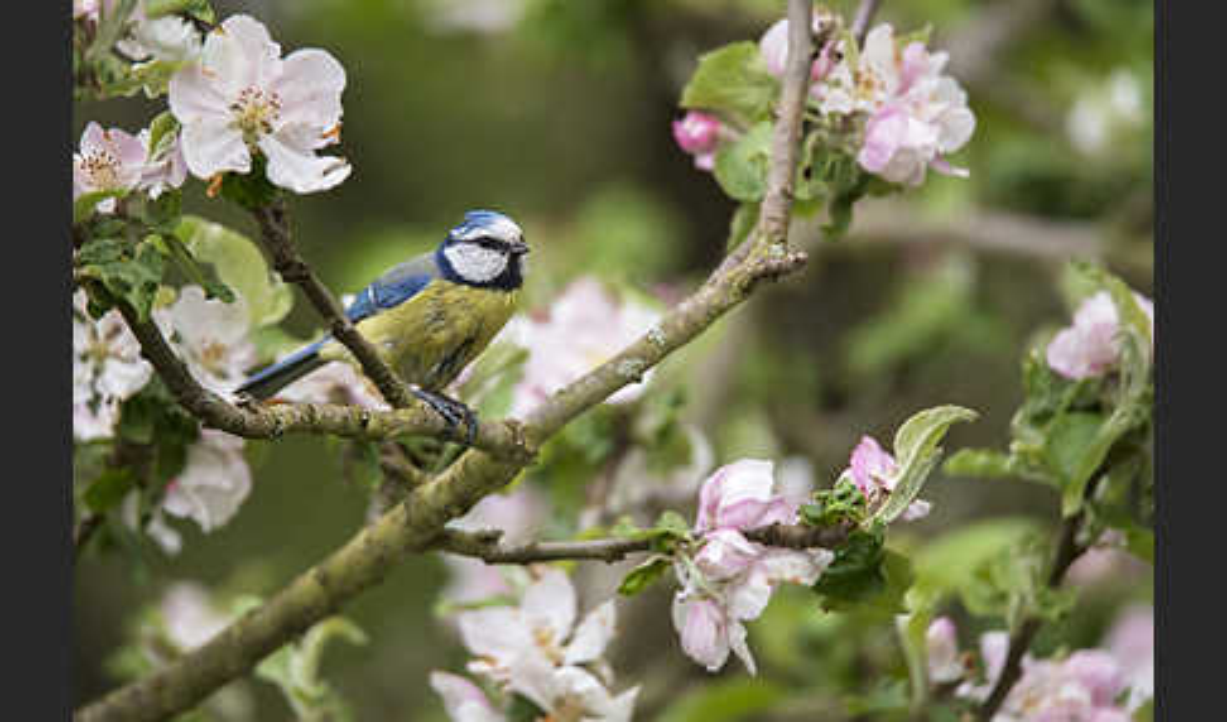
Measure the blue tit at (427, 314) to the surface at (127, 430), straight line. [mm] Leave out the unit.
123
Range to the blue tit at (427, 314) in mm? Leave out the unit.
868
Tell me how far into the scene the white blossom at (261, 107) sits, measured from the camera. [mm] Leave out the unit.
743
